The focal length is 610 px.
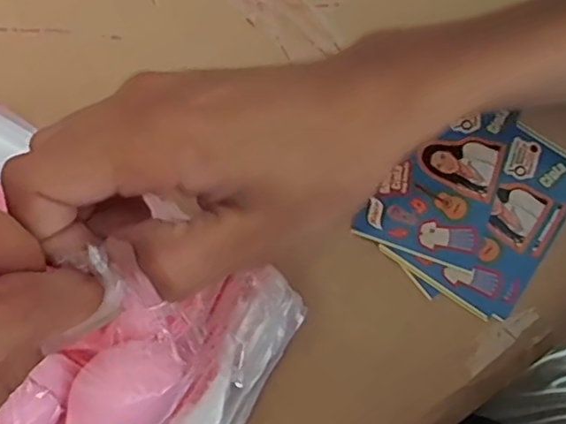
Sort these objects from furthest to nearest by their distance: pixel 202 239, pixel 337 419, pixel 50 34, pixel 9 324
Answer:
pixel 50 34 → pixel 337 419 → pixel 202 239 → pixel 9 324

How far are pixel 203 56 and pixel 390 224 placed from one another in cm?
12.7

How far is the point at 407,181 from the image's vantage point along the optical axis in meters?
0.30

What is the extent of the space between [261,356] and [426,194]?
113 mm

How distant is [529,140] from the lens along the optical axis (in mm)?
303

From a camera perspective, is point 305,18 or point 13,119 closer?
point 13,119

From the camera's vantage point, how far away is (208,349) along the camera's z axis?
0.768 feet

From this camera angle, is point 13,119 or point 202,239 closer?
point 202,239

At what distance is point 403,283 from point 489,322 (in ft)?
0.14

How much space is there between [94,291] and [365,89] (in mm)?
104

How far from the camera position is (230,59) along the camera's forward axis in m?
0.31

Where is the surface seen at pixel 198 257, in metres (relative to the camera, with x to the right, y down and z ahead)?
(-0.024, 0.013, 0.173)

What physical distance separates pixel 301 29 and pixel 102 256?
7.11 inches

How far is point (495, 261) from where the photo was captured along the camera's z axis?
288 mm

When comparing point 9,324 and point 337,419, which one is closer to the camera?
point 9,324

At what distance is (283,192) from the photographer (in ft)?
0.59

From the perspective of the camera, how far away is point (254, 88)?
18.8 centimetres

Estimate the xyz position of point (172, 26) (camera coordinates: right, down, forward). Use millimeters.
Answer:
(-56, -96, 315)

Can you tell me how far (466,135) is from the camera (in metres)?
0.30

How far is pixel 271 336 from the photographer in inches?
10.04

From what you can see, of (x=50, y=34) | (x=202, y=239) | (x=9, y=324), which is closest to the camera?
(x=9, y=324)

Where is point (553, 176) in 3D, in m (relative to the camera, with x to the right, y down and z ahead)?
(0.135, -0.018, 0.299)

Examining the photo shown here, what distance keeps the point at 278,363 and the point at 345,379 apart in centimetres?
3.3
